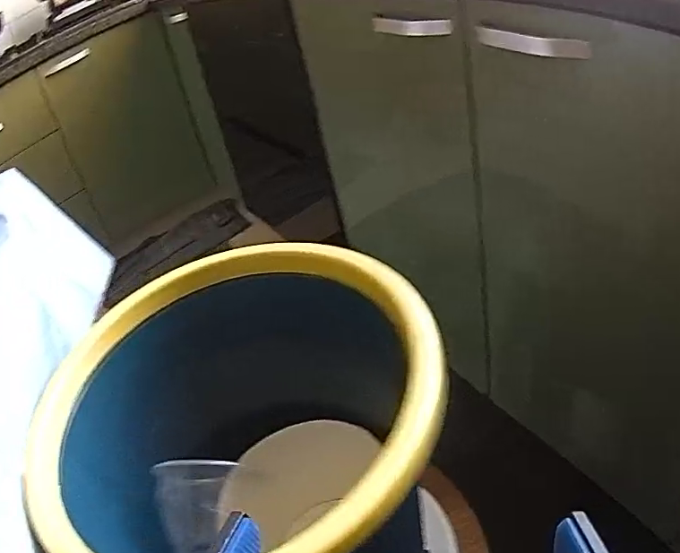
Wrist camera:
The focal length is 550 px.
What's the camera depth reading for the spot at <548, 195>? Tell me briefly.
Its depth is about 0.568 metres.

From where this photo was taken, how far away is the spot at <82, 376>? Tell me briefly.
Estimated at 0.315 metres.

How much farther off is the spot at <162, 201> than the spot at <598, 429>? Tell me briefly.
Roughly 1.102 metres.

